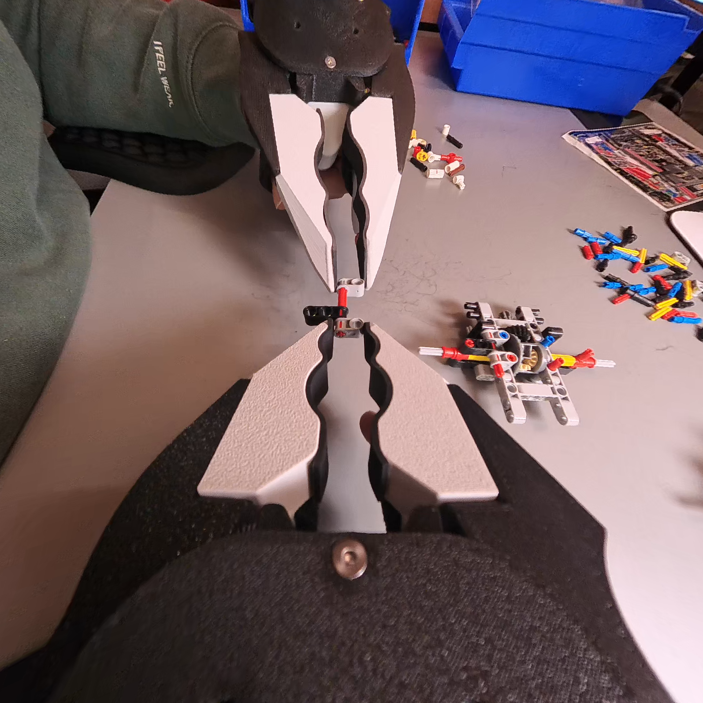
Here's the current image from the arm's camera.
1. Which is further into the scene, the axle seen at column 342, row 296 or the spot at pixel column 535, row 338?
the spot at pixel column 535, row 338
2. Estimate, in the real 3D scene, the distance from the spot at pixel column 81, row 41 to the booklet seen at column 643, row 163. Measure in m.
0.592 m
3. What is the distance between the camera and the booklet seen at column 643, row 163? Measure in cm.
37.6 cm
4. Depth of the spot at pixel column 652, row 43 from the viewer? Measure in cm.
37.0 cm
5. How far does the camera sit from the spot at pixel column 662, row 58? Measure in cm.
38.2 cm
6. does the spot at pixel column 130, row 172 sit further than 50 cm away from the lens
no
